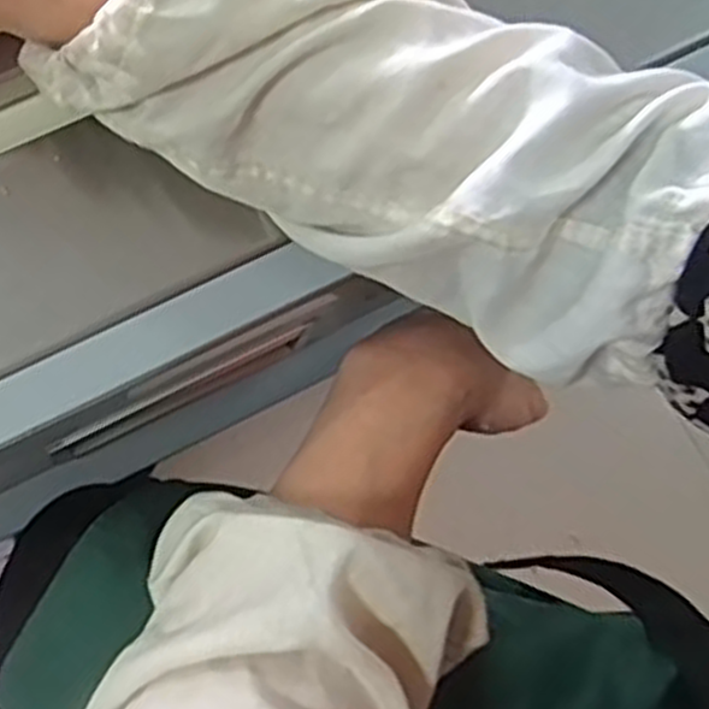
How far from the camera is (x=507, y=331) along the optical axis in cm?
30.9

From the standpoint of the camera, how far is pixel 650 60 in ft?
1.27

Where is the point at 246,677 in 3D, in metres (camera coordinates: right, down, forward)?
(-0.034, 0.096, 0.293)

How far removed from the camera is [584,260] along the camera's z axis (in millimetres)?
297

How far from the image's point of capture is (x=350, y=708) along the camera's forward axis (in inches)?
12.07

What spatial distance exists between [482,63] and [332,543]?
0.15 metres

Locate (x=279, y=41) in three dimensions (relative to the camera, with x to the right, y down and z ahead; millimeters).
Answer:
(-23, -94, 277)

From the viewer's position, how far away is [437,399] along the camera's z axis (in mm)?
358

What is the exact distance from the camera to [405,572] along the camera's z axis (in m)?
0.30

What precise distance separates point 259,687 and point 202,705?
18 millimetres

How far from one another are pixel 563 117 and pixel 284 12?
0.09 metres

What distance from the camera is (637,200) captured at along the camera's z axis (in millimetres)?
278

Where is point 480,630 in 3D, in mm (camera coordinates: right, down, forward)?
(40, 93, 351)

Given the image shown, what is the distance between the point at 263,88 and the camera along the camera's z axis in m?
0.28

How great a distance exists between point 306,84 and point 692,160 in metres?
0.11

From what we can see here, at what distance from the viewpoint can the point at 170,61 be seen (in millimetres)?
267
